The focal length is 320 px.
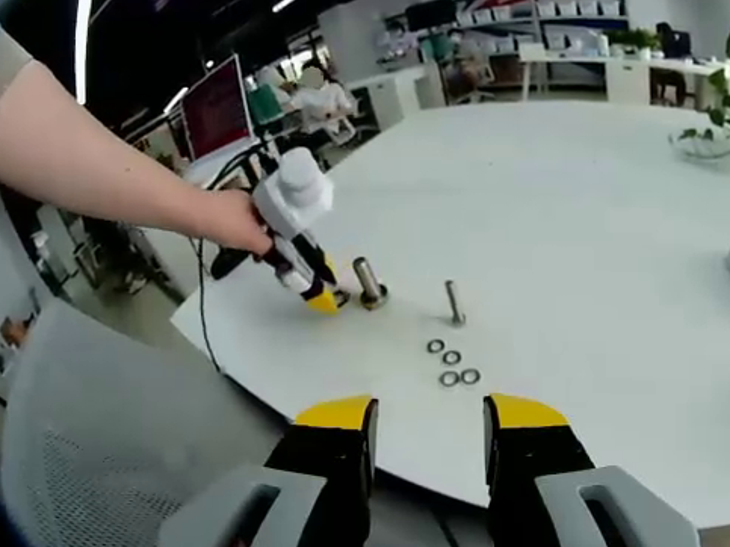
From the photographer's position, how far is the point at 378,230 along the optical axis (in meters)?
0.54

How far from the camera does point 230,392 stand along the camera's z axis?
0.38 metres

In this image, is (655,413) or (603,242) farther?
(603,242)

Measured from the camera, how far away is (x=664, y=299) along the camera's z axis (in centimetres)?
23.1

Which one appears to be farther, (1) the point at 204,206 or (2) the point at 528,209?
(2) the point at 528,209

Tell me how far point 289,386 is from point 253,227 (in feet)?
0.59

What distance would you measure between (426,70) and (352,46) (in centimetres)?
242.1

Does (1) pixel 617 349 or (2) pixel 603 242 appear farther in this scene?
(2) pixel 603 242

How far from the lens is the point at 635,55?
158.1 cm

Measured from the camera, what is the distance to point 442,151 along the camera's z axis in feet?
2.41

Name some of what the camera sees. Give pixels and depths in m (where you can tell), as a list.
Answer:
- mesh chair (91,469)
- stud (369,284): 0.384 m

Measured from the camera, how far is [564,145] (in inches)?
22.38

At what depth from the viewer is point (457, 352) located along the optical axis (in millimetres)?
304

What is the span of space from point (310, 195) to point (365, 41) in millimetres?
5995

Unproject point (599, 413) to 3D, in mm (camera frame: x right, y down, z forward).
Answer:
(188, 122, 195)

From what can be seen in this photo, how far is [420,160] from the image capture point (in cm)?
73.1

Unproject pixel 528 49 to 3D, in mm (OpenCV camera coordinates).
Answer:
(1296, -1902, 1940)

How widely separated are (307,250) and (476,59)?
4394 millimetres
